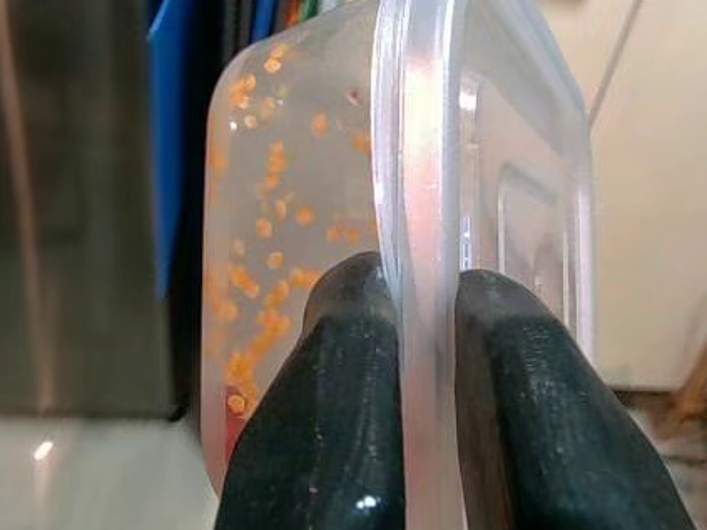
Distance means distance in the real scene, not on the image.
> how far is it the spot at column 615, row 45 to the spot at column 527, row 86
21.7 inches.
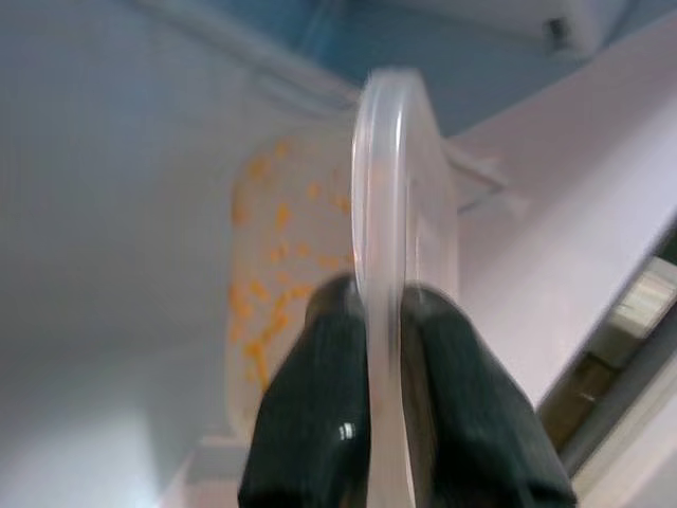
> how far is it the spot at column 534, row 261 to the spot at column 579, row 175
2.6 inches.
